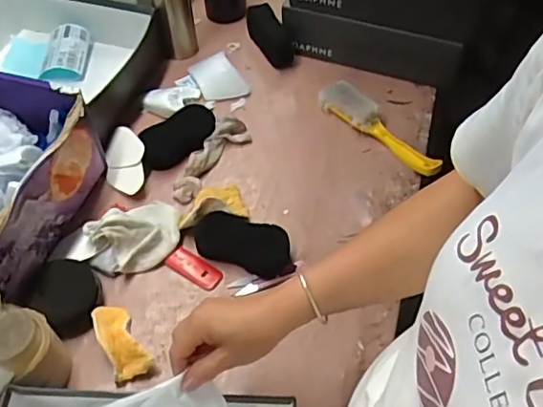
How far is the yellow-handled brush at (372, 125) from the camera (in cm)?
86.9
